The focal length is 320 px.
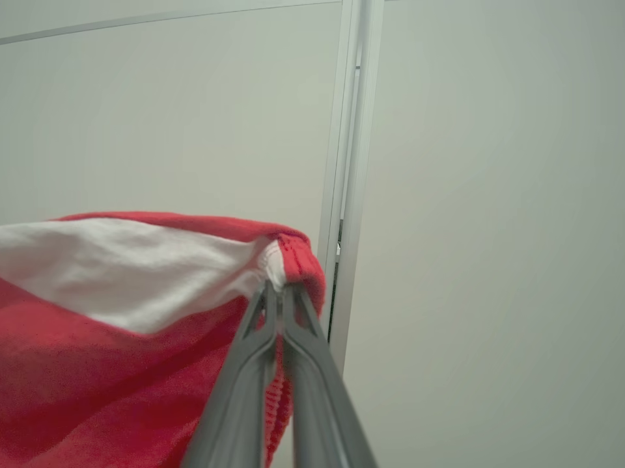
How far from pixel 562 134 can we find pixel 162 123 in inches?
28.60

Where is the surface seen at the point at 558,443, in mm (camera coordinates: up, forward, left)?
(-332, 507, -390)

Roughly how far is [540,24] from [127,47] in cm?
79.6

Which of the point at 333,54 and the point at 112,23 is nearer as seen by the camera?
the point at 333,54

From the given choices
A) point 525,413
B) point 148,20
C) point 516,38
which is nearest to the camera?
point 525,413

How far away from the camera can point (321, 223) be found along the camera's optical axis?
0.602 meters

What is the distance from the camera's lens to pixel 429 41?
0.605m

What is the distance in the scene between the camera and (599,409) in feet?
1.653

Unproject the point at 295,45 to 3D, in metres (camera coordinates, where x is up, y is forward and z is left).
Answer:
(0.355, 0.631, 0.035)

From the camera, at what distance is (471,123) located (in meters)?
0.581

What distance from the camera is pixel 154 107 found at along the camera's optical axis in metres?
0.674

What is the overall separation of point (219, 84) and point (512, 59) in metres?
0.521

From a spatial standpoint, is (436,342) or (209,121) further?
(209,121)

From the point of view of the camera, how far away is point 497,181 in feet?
1.854

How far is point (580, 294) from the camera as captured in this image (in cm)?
52.9

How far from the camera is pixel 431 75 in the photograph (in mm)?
599

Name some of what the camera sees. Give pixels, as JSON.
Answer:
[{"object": "garment", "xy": [55, 337]}]

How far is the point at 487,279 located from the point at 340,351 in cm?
27.6
